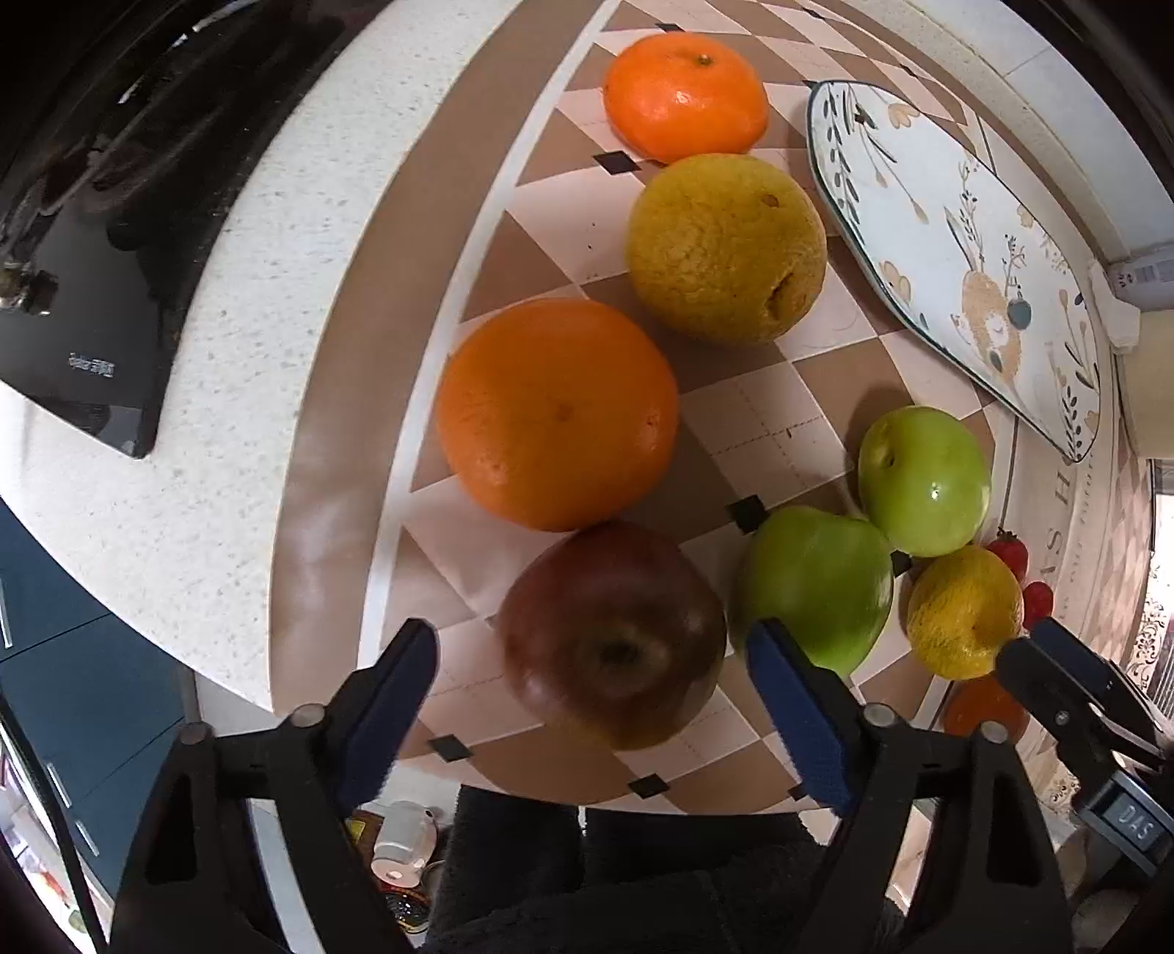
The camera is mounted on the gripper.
I want to know how far the dark red apple at column 609, row 627 is from the tangerine at column 556, row 402. A rough figure will do. -> approximately 5 cm
Verify: width of the tangerine at column 556, row 402 > 3 cm? -> yes
